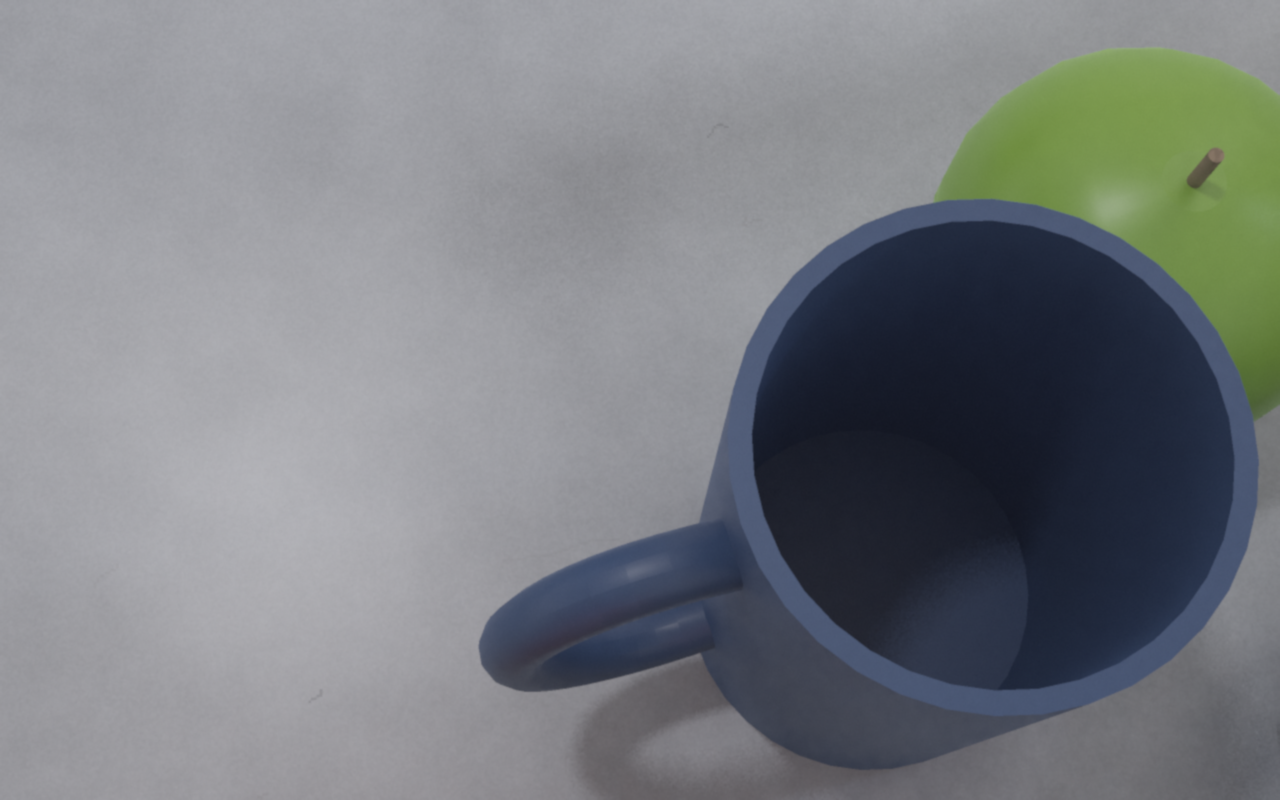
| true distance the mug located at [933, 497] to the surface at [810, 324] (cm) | 9.4 |
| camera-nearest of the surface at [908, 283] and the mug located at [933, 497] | surface at [908, 283] |
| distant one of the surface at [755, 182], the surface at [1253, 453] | surface at [755, 182] |
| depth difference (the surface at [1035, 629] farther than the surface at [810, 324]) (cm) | 6.7 |
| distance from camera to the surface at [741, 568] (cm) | 22.1 |
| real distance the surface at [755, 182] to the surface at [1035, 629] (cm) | 10.3 |
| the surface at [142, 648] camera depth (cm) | 31.3 |
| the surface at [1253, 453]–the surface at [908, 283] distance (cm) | 5.3 |
